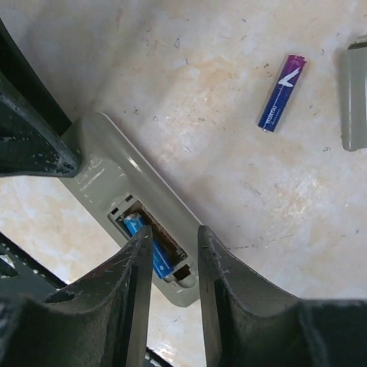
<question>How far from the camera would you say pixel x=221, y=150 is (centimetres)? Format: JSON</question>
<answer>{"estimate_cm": 20}</answer>
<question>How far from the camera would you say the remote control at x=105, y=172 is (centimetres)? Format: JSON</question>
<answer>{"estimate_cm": 19}</answer>
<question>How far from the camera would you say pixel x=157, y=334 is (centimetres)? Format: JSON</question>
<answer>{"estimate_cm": 23}</answer>
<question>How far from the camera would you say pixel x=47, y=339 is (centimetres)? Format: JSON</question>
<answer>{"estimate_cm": 4}</answer>
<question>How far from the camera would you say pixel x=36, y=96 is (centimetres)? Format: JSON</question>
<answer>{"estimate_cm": 18}</answer>
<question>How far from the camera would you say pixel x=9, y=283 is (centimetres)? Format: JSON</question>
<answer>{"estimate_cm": 24}</answer>
